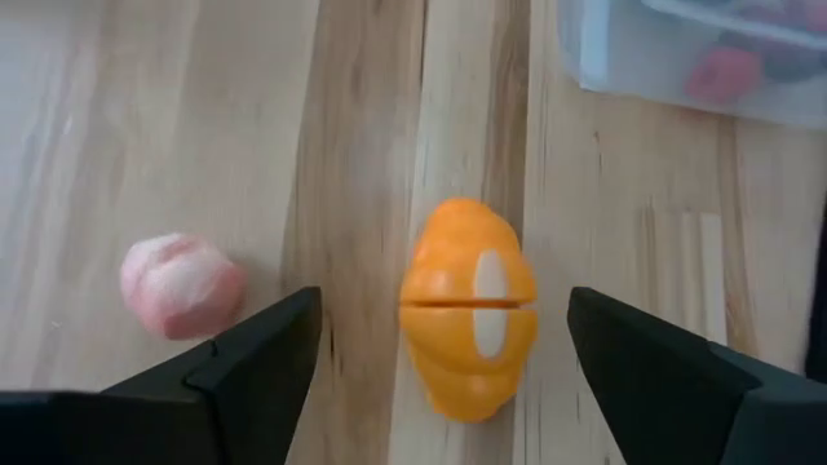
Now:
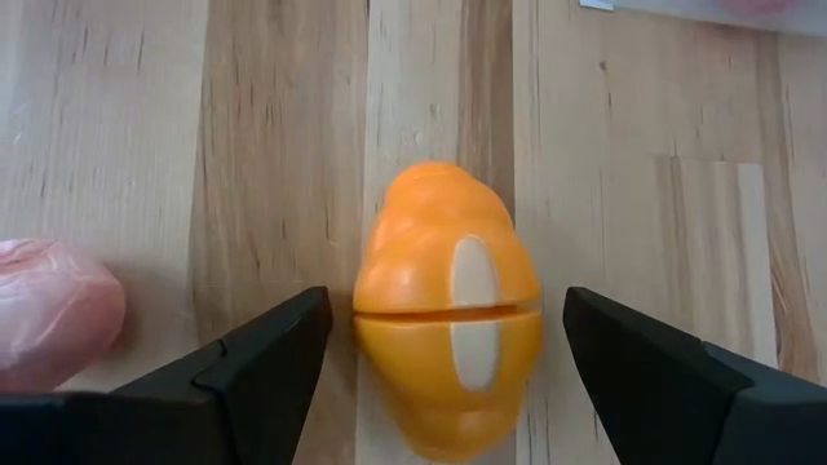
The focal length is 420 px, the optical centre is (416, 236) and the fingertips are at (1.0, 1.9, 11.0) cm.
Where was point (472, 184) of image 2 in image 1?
[492, 216]
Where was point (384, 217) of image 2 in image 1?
[426, 236]
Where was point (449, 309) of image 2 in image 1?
[472, 300]
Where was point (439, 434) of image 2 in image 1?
[459, 391]
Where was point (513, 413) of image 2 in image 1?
[515, 381]
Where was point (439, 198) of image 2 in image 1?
[467, 224]
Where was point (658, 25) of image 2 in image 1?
[643, 107]
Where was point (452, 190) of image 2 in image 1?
[477, 219]
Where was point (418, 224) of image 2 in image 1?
[451, 241]
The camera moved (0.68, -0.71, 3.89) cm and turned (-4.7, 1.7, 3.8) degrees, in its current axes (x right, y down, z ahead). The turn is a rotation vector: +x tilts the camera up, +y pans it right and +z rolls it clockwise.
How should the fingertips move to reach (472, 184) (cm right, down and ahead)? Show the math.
Same point in image 1: (492, 216)
Lens distortion: small
Corrected for the turn = (492, 216) rotated by (4.7, -1.7, -3.8) degrees = (477, 177)
Disparity in y = 177 - 184 = -7 px, too small to triangulate
Estimated depth ≈ 9.9 cm
Right of the camera = (x - centre x) * depth / focal length = (472 - 416) * 9.9 / 420 = 1.3 cm
Down from the camera = (y - centre y) * depth / focal length = (184 - 236) * 9.9 / 420 = -1.2 cm
Offset = (right, down, depth) - fingertips = (1.3, -1.2, 9.9) - (1.0, 1.9, 11.0) = (0.3, -3.1, -1.1) cm
Between the fingers? no
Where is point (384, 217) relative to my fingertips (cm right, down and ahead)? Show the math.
Same point in image 1: (426, 236)
Lens distortion: small
Corrected for the turn = (426, 236) rotated by (4.7, -1.7, -3.8) degrees = (412, 201)
Disparity in x = 412 - 384 = 28 px
Pixels from centre = 412 - 416 = -4 px
Depth = (focal length * move right - pixels from centre * move ahead) / disparity = (420 * 0.68 - (-4) * 3.89) / 28 = (285.6 - (-15.56)) / 28 = 301.16 / 28 = 10.8 cm
Right of the camera = (x - centre x) * depth / focal length = (384 - 416) * 10.8 / 420 = -0.8 cm
Down from the camera = (y - centre y) * depth / focal length = (217 - 236) * 10.8 / 420 = -0.5 cm
Offset = (right, down, depth) - fingertips = (-0.8, -0.5, 10.8) - (1.0, 1.9, 11.0) = (-1.8, -2.4, -0.2) cm
Between the fingers? no
